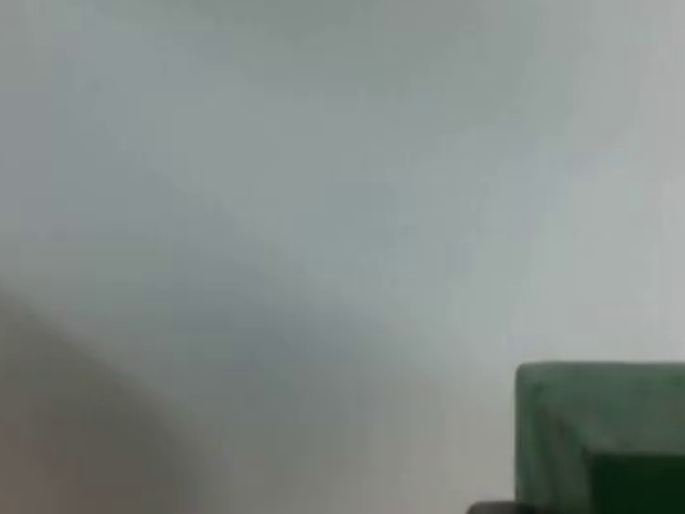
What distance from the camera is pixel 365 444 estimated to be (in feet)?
0.923

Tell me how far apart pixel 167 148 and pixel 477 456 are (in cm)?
10.6

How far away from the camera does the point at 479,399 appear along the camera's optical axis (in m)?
0.281

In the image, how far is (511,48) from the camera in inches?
11.18

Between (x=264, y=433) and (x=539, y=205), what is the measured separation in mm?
87

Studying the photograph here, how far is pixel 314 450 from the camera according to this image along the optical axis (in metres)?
0.282

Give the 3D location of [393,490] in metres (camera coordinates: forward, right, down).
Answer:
(0.281, 0.012, 0.056)

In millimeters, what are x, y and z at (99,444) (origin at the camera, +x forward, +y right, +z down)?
(284, -59, 46)

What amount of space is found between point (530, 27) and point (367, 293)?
76 millimetres

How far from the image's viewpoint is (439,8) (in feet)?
0.935

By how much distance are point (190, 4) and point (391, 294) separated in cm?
8.7

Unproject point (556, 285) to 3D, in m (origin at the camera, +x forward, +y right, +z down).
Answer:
(0.281, 0.052, 0.007)

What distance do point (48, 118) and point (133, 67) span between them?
0.025 meters

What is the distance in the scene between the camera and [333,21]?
28.6 cm

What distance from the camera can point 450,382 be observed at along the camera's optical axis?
0.281 m

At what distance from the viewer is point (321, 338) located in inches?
11.14

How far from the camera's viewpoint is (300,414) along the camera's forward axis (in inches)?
11.12
